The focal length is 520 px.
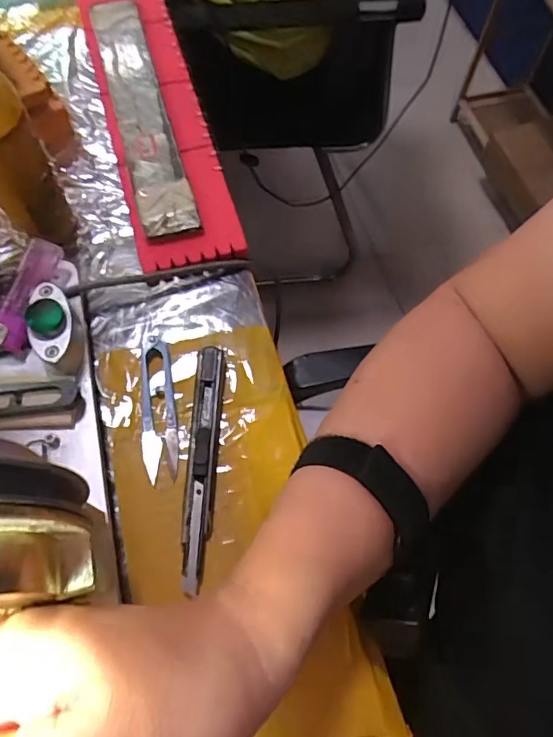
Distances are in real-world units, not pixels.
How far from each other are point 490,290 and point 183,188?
0.826ft

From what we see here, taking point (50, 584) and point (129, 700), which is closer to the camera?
point (129, 700)

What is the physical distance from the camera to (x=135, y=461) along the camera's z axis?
0.338m

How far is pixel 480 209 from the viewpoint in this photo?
1.478m

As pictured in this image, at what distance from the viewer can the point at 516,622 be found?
1.046ft

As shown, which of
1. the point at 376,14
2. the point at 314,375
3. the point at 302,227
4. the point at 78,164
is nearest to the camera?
the point at 78,164

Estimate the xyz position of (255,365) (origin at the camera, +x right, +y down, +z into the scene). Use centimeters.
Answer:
(-1.5, -0.2, 37.2)

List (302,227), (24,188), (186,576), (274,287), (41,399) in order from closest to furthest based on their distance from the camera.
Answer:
(186,576), (41,399), (24,188), (302,227), (274,287)

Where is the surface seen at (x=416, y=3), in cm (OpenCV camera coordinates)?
(19.4, -50.4, 75.9)

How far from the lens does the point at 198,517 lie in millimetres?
312

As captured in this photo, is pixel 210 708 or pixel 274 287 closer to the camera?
pixel 210 708

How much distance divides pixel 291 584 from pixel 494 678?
215mm

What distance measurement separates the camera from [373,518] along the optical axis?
0.224 metres

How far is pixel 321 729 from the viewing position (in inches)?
10.57

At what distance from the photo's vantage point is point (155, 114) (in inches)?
18.04

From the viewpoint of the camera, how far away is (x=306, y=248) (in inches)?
49.51

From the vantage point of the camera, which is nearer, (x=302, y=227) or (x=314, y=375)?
(x=314, y=375)

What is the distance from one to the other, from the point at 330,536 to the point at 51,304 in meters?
0.236

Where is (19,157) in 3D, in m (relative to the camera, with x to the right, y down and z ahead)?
(-0.170, -0.138, 0.354)

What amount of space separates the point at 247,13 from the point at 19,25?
1.145 feet

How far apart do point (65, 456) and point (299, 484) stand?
162mm

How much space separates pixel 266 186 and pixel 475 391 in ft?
2.851

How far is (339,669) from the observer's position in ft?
0.909
